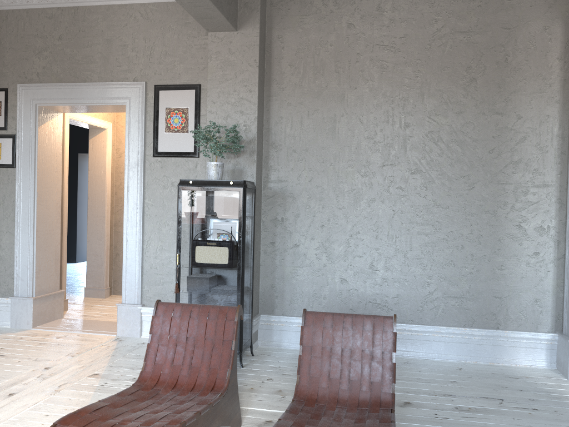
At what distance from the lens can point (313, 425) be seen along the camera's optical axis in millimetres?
2131

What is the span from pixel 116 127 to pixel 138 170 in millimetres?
2356

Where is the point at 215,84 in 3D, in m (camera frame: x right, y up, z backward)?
(-0.79, 1.13, -4.31)

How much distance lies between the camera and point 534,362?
4.05 metres

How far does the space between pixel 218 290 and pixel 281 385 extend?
2.94 ft

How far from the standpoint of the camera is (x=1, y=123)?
4.89m

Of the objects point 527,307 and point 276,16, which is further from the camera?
point 276,16

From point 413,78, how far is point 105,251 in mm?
4490

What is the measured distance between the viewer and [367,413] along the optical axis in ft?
7.59

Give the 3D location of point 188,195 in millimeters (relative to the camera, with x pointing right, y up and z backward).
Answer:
(-931, 144, -3911)

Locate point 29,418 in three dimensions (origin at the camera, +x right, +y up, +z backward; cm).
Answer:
(-161, -119, -286)

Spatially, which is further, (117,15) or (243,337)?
(117,15)

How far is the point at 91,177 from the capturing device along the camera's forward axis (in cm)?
644

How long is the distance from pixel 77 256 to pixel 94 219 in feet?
13.4

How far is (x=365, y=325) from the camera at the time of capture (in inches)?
102

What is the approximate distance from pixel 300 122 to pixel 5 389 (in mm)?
2992

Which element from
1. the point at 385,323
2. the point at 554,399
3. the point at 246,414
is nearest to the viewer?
the point at 385,323

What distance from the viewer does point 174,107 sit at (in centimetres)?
458

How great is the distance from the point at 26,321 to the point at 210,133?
2.63 meters

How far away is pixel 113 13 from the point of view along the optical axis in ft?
15.4

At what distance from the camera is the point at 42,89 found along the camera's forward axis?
479cm

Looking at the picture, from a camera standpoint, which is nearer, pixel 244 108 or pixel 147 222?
pixel 244 108

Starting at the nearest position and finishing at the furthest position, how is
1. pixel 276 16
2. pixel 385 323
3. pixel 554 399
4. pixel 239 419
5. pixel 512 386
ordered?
pixel 385 323 < pixel 239 419 < pixel 554 399 < pixel 512 386 < pixel 276 16
